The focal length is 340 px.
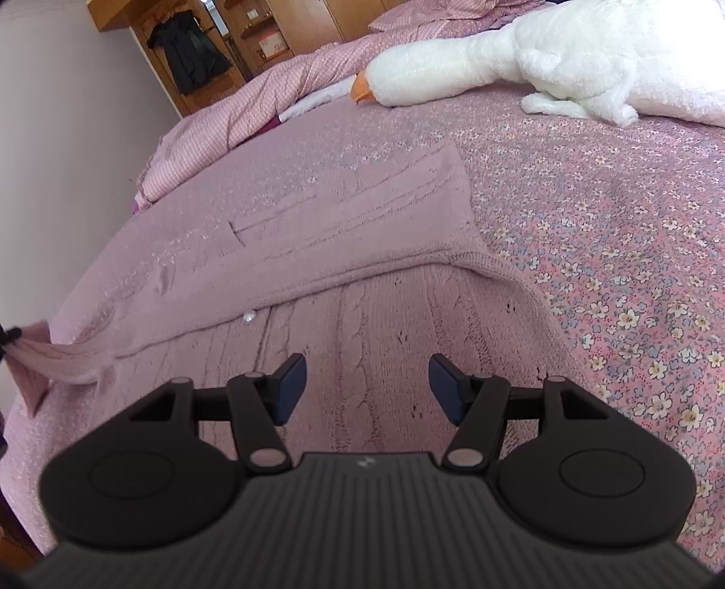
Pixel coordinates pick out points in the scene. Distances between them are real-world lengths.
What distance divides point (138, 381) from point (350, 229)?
268 millimetres

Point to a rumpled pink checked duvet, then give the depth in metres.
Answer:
[236,118], 0.958 metres

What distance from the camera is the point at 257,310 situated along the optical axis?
27.7 centimetres

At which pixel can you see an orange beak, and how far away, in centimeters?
(362, 88), 58.6 centimeters

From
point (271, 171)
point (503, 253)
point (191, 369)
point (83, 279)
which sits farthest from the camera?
point (83, 279)

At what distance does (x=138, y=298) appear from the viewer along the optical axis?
0.416 meters

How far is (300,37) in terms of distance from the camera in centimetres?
203.4

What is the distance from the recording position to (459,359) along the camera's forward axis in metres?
0.172

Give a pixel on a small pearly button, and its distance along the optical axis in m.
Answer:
(248, 318), 0.271 m

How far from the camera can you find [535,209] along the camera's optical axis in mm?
228

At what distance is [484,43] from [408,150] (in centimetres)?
22.5

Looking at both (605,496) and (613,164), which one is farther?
(613,164)

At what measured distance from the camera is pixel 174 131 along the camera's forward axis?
3.886 feet

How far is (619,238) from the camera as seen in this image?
6.91 inches

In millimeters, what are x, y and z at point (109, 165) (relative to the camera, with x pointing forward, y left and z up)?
(1915, 2027, 920)

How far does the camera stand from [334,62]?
877mm

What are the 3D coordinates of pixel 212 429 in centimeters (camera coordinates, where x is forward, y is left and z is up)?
(18.5, 10.1, -9.5)

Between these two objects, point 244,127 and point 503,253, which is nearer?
point 503,253

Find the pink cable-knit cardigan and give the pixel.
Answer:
(354, 236)

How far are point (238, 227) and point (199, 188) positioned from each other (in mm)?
463

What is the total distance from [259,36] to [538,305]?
10.475ft
